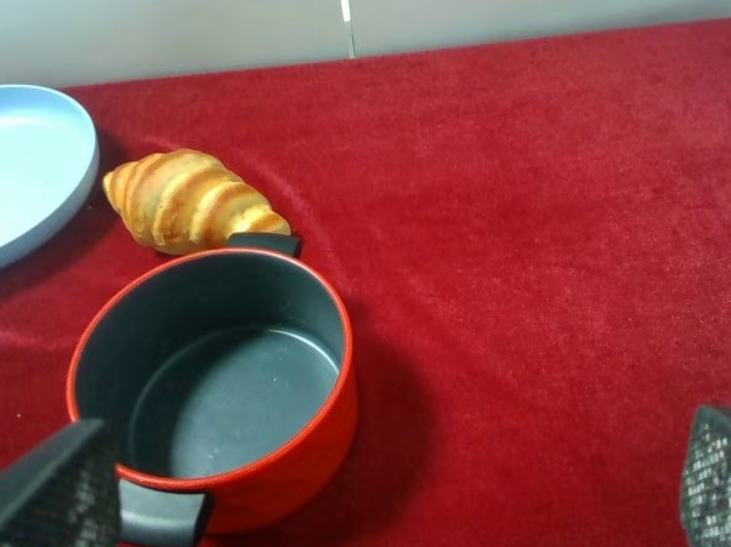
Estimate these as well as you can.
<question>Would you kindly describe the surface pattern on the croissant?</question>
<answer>Curved ridges in golden-brown bands</answer>
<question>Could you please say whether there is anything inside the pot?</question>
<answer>The pot is empty.</answer>
<question>Find out if the spot at [567, 250] is farther than 20 inches from the camera
Write 1 for yes and 0 for no.</question>
<answer>0</answer>
<question>Which is the more faraway one, the wide shallow light-blue plate near [27, 167] or the golden-brown croissant near [192, 203]?</question>
<answer>wide shallow light-blue plate</answer>
<question>Work out how far the spot at [703, 28] is from the camera's viewpoint. (Unit: inches) Digits only.</question>
<answer>22.1</answer>
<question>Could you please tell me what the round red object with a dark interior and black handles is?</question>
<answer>It is a cooking pot.</answer>
